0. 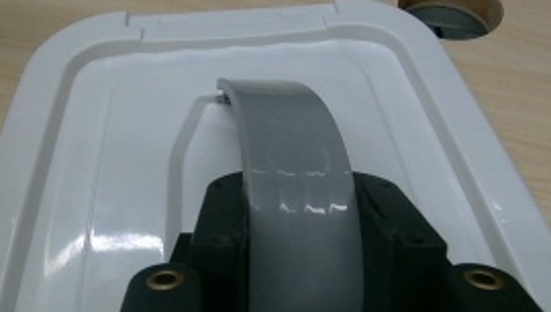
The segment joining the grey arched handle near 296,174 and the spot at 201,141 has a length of 100 millimetres.
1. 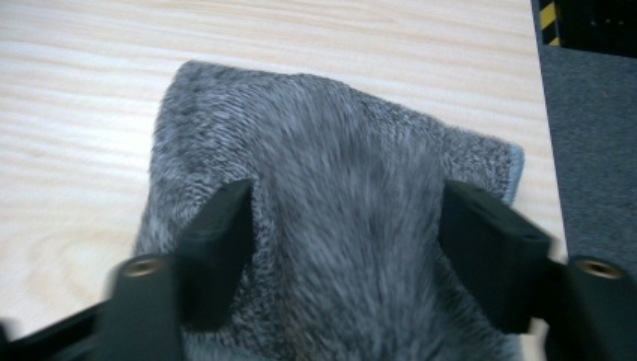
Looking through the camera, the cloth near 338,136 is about 120 millimetres away.
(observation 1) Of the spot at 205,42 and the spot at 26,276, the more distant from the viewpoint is the spot at 205,42.
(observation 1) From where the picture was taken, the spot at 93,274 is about 137 millimetres away.
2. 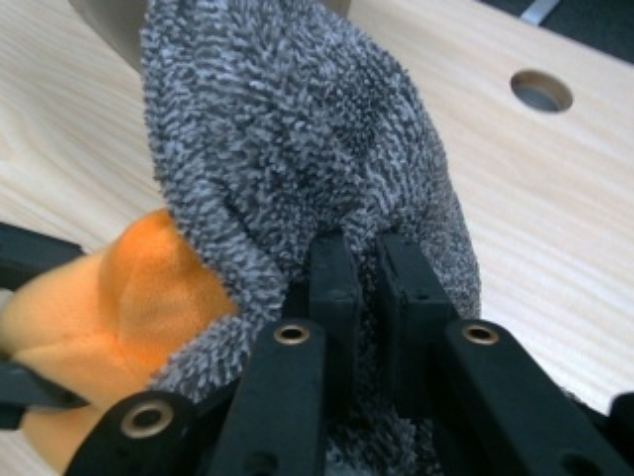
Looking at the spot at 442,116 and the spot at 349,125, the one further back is the spot at 442,116.
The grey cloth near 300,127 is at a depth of 90 millimetres.
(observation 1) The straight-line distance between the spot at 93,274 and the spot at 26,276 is 28 millimetres.
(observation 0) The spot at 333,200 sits 89 millimetres from the camera.
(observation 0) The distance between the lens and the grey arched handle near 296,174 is 93 millimetres.
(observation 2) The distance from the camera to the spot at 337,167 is 95 millimetres.
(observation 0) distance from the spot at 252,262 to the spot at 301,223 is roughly 12 millimetres
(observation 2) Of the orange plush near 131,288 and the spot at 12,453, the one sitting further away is the spot at 12,453.
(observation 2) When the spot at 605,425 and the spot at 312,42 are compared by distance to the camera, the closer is the spot at 605,425.
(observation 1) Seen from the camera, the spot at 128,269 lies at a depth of 63 millimetres.
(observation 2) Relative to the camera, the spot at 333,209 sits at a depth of 98 millimetres.
